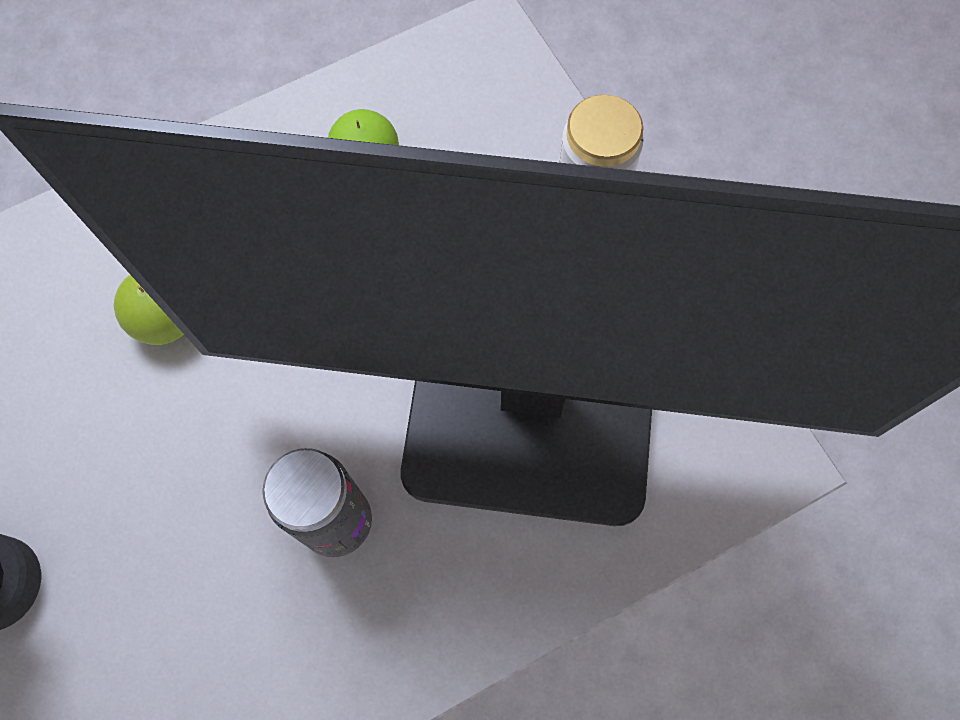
Prompt: Estimate the camera's range to the surface at (151,613).
Response: 78.6 cm

Prompt: Along the viewing direction, how far away is the monitor at (521,293)?
Response: 54.8 cm

Prompt: Tell me if the jar at (317,502) is beyond 100 cm from the camera.
Response: no

Prompt: Camera-wise, the surface at (799,632) or the surface at (124,198), which is closer?
Response: the surface at (124,198)

Prompt: Which of the surface at (146,308) or the surface at (127,35) is the shorter distance from the camera?
Response: the surface at (146,308)

Prompt: The surface at (940,190) is how far from the camera?
Response: 172.8 cm

Prompt: Tell me the distance from the camera to the surface at (326,169).
Response: 43.9 cm

